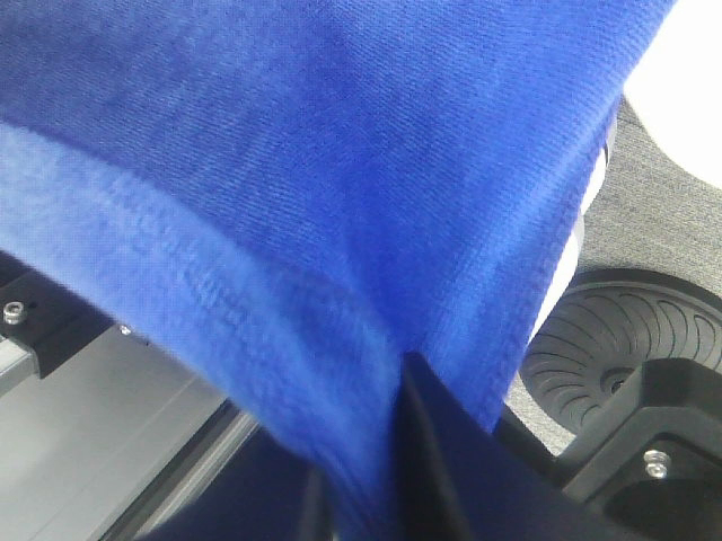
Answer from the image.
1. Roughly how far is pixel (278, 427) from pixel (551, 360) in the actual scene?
About 115.0 centimeters
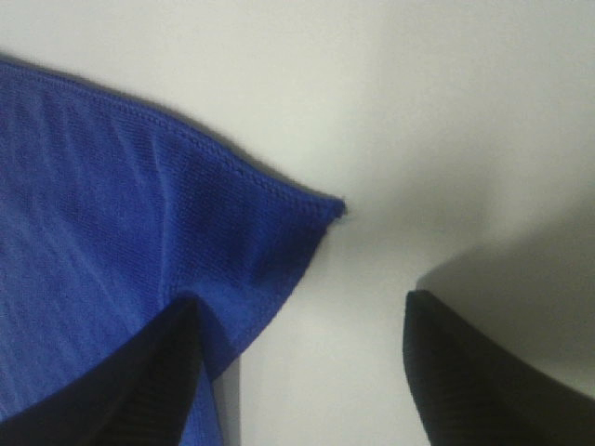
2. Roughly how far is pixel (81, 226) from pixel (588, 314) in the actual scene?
About 18.0 centimeters
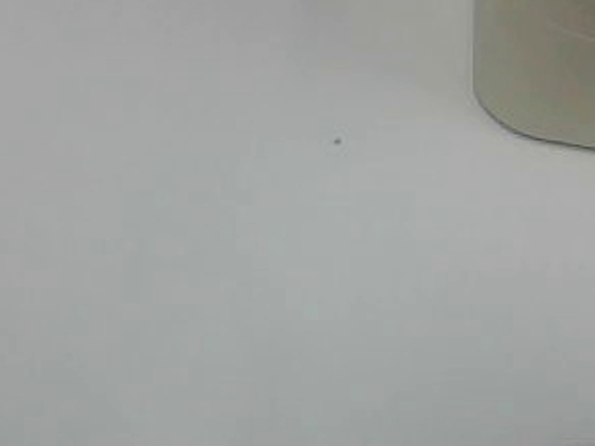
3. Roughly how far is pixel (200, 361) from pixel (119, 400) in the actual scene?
About 3.4 centimeters
